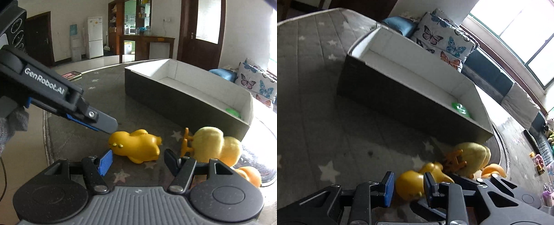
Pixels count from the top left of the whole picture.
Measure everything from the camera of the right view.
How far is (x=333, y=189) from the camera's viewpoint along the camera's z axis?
83mm

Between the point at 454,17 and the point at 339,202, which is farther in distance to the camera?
the point at 454,17

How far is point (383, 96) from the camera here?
0.24 m

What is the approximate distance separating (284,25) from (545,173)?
3.822 ft

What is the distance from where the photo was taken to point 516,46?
230.1 centimetres

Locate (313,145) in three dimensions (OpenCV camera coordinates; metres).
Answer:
(-0.129, 0.038, 0.186)

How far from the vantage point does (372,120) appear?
26.8cm

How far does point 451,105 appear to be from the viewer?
1.441 ft

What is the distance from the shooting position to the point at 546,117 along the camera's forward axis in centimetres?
218.8

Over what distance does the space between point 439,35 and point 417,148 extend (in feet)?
4.97

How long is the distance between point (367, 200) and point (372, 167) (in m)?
0.14

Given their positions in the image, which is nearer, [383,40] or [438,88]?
[383,40]

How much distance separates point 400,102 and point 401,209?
14.8 centimetres

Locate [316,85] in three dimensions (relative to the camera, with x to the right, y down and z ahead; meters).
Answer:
(-0.166, -0.051, 0.253)

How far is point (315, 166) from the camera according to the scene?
6.67 inches

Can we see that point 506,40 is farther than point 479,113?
Yes

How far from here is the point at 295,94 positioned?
0.710 ft
